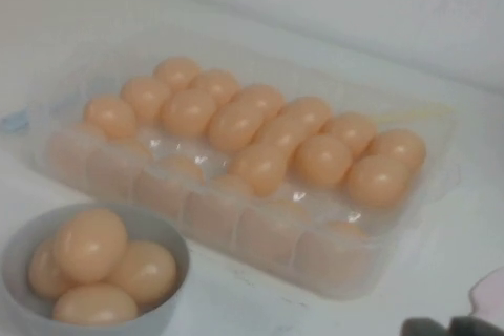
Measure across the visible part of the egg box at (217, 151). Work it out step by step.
Physical span ≈ 33.7 cm
Opposite edges: (33, 97), (417, 210)
Apparent span = √((417 - 33)² + (210 - 97)²) = 400 px
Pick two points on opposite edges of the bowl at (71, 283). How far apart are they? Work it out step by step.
Physical span ≈ 11.4 cm
Opposite edges: (3, 283), (184, 283)
Apparent span = 184 - 3 = 181 px
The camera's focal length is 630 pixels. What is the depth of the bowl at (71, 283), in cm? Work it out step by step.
Depth = focal length × physical span / apparent span = 630 × 11.4 / 181 = 39.7 cm
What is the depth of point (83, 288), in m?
0.393
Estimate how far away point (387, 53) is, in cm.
72.7
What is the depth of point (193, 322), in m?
0.421
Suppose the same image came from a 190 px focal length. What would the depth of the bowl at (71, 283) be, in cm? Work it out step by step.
Depth = focal length × physical span / apparent span = 190 × 11.4 / 181 = 12.0 cm
